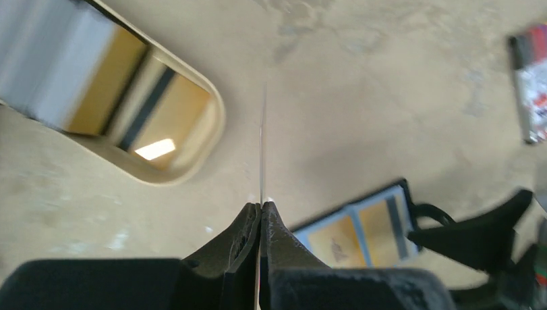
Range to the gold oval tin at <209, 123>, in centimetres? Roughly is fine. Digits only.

28

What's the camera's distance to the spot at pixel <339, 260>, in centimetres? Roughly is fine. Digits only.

33

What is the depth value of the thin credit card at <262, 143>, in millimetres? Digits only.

298

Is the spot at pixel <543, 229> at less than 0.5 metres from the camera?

yes

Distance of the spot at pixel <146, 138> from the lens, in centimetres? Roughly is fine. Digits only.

27

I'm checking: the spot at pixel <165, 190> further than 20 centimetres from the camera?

yes

